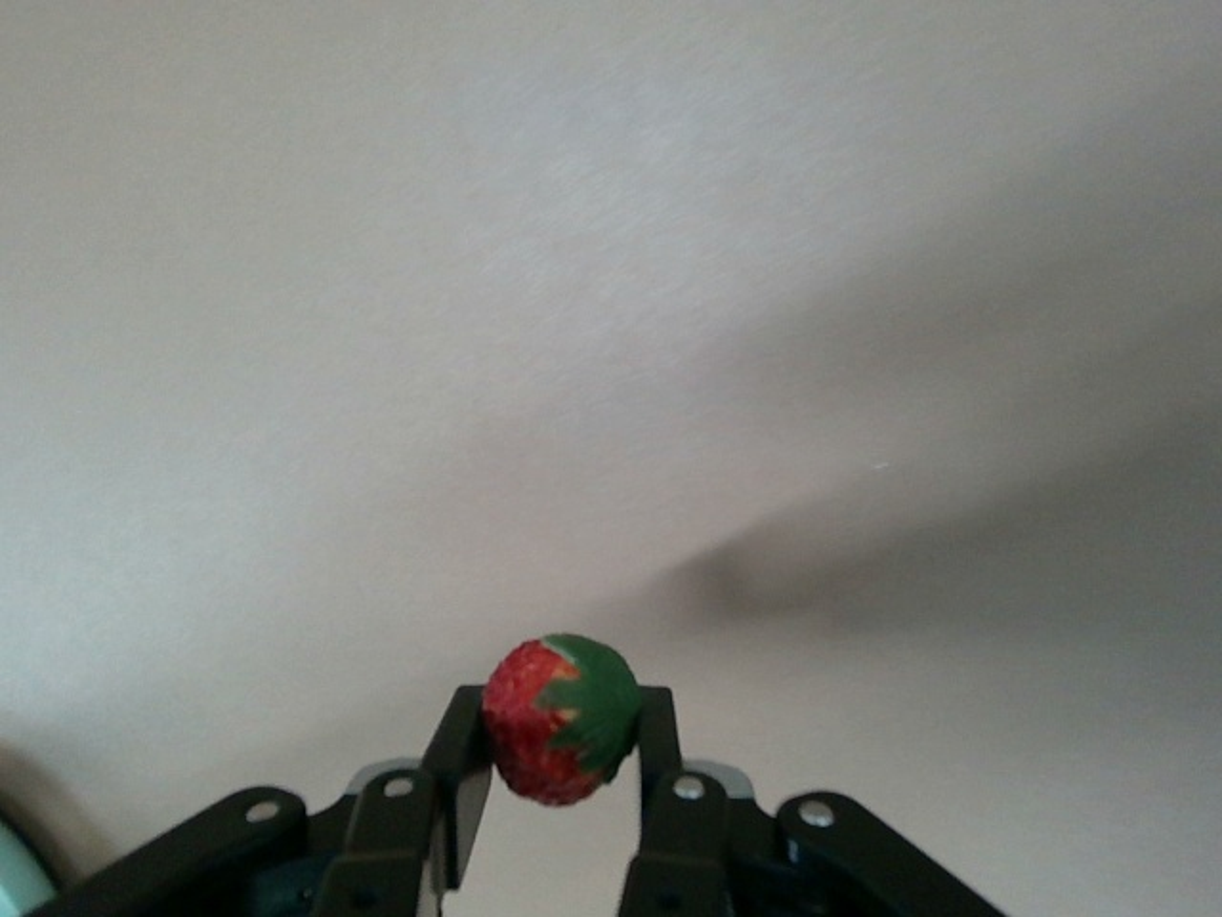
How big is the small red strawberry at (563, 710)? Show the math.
Physical size ≈ 2.9 cm
Endpoints: (545, 636), (585, 797)
Size in pixels = sqrt((585 - 545)^2 + (797 - 636)^2) = 166 px
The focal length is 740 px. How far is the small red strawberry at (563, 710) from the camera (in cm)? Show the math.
Depth = focal length * physical size / size in pixels = 740 * 2.9 / 166 = 12.9 cm
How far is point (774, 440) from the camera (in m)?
0.20
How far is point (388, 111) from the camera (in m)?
0.21
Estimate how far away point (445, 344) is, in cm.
22.6
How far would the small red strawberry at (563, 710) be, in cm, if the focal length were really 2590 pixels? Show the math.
Depth = focal length * physical size / size in pixels = 2590 * 2.9 / 166 = 45.2 cm
